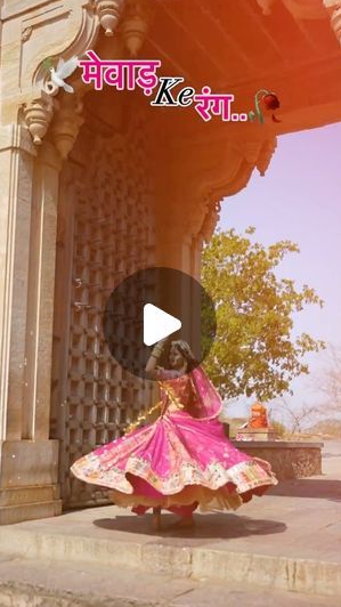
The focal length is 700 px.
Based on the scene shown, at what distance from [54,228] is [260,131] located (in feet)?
11.4

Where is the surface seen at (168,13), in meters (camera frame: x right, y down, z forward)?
(-0.03, -3.09, 7.57)

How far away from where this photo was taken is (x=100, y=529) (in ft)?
17.4

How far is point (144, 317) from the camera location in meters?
8.17

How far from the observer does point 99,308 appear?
24.4 ft

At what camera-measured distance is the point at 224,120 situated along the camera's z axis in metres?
8.83

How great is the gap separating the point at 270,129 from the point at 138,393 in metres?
3.66

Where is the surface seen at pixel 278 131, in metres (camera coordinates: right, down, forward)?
(1.37, -2.17, 8.96)

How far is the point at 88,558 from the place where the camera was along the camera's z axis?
189 inches

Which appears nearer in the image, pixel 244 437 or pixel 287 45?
pixel 287 45

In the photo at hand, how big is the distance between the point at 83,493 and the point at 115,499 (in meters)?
1.95

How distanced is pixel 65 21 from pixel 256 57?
3005 mm

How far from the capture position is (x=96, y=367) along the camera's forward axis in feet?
23.9

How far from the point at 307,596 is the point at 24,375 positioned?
3113 mm

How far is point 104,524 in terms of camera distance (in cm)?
565

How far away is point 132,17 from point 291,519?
4.66 meters

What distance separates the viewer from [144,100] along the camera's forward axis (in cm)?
865

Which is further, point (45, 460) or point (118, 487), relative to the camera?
point (45, 460)

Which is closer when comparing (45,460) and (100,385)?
(45,460)

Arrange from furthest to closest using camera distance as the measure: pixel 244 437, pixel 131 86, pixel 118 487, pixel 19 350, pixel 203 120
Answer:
pixel 244 437, pixel 203 120, pixel 131 86, pixel 19 350, pixel 118 487

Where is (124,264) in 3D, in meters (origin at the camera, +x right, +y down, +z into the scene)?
(-0.52, -0.45, 7.99)

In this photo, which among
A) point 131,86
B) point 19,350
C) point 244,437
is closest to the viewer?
point 19,350

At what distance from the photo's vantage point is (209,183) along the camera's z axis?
29.3 feet
